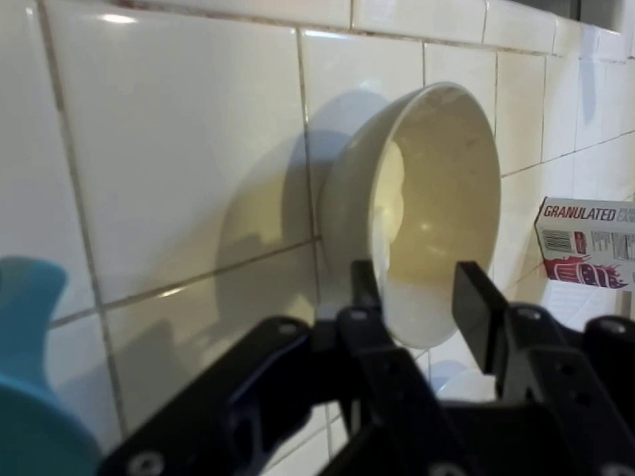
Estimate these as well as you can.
the surface at (472, 88) to the surface at (618, 337) dist (inches)	11.0
the surface at (618, 337) observed depth (inches)	4.4
the surface at (84, 352) z-depth (inches)	6.8
farther item, the surface at (208, 64) vs the surface at (305, 32)	surface at (305, 32)
the surface at (479, 121) depth estimate (inches)	9.7
the surface at (472, 88) camera depth (inches)	14.0
depth of the surface at (139, 180) (inches)	7.1
the surface at (305, 32) ↔ the surface at (208, 64) distance (inches)	2.3
